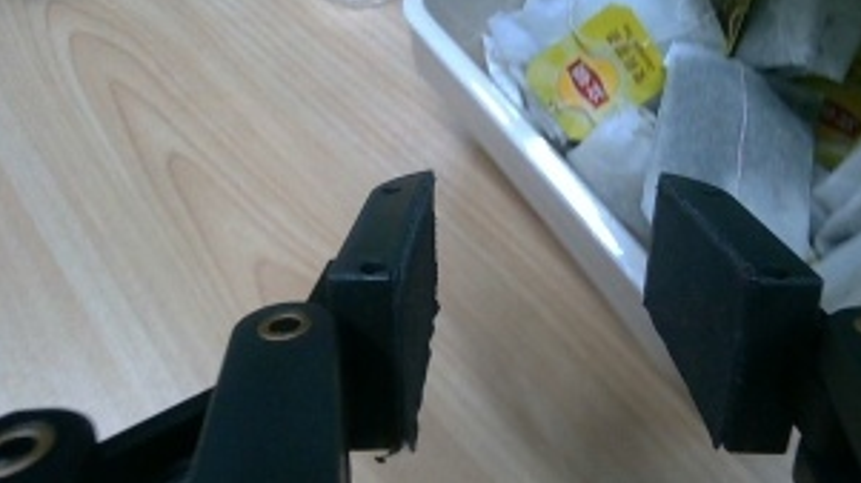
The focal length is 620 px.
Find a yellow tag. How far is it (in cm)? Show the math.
Location: (596, 75)
Endpoints: (548, 110), (651, 37)
Apparent span = sqrt((651 - 548)^2 + (110 - 37)^2) = 126 px
Physical span ≈ 3.2 cm
Distance = focal length * physical span / apparent span = 620 * 3.2 / 126 = 15.7 cm
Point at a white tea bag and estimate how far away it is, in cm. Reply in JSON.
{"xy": [733, 141], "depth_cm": 14.9}
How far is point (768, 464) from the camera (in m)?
0.157
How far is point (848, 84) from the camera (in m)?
0.149
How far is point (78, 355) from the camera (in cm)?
17.5
